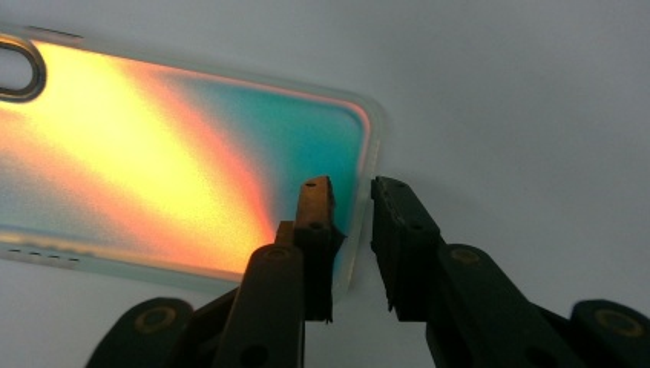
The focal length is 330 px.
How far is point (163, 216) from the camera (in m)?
0.116
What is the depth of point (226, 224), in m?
0.117
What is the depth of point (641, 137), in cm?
11.6
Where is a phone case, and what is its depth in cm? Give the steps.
Pixel: (161, 154)
Endpoints: (157, 281), (192, 64)
Size in pixels = √((192 − 157)² + (281 − 64)²) = 220 px
Actual size ≈ 7.7 cm
Depth = focal length × actual size / size in pixels = 330 × 7.7 / 220 = 11.6 cm
